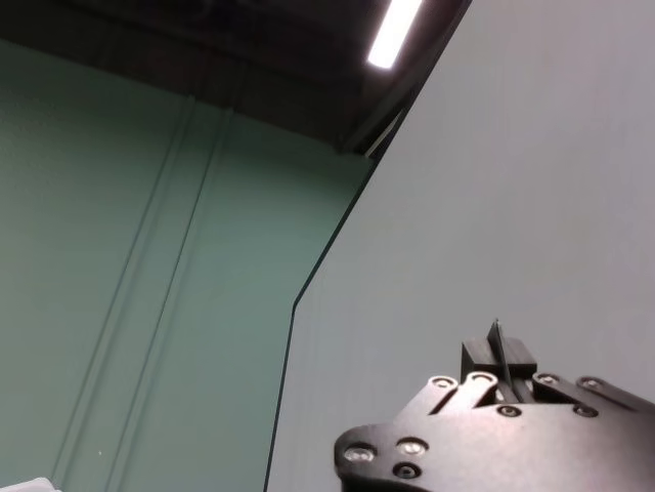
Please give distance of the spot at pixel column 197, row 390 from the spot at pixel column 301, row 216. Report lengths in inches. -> Around 26.2 inches.
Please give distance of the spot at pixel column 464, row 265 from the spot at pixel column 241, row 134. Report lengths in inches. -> Around 53.6 inches.
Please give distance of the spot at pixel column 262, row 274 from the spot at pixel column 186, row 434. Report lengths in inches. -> Around 20.5 inches.
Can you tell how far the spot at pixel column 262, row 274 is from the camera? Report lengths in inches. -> It's about 53.1 inches away.
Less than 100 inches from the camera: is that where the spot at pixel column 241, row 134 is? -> Yes
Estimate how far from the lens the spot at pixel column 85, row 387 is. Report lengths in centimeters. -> It's roughly 109.8 centimeters from the lens.
